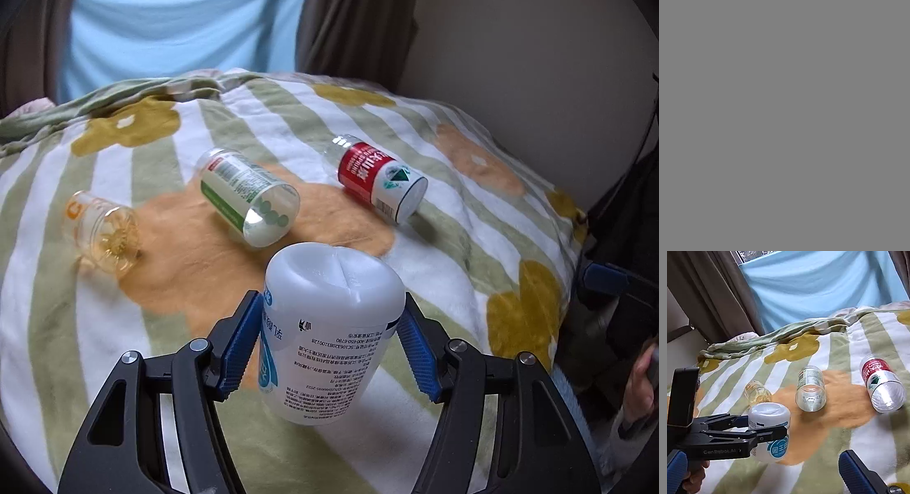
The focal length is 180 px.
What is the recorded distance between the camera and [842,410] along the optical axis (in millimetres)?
324

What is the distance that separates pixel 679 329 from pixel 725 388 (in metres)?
0.926

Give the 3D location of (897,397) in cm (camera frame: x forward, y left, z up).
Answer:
(25.5, -17.9, -3.2)

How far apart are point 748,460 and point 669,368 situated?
3.259 ft

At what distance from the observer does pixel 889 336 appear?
48.6 centimetres

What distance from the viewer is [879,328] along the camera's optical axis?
552mm

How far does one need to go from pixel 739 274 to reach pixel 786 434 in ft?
3.997

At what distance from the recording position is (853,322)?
0.727 meters

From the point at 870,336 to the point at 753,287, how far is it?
1.028 m

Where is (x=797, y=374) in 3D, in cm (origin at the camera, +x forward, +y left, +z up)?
(54.6, -2.9, -0.5)

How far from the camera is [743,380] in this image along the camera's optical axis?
0.671 metres

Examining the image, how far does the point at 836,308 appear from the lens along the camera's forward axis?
118.0 centimetres

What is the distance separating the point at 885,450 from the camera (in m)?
0.205

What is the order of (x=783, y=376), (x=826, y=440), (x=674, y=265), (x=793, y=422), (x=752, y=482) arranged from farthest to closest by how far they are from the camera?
1. (x=674, y=265)
2. (x=783, y=376)
3. (x=793, y=422)
4. (x=826, y=440)
5. (x=752, y=482)

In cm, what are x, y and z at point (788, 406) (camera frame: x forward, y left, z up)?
(41.2, 0.0, -7.7)

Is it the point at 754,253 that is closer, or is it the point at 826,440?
the point at 826,440

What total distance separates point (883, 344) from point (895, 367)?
0.378ft

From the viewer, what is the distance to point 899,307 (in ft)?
2.446

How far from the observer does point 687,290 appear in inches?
46.11

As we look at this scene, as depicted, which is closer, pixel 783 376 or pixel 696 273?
pixel 783 376

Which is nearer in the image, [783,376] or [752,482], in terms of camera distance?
[752,482]

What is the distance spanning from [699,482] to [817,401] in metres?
0.257

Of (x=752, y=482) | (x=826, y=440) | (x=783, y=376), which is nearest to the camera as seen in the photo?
(x=752, y=482)
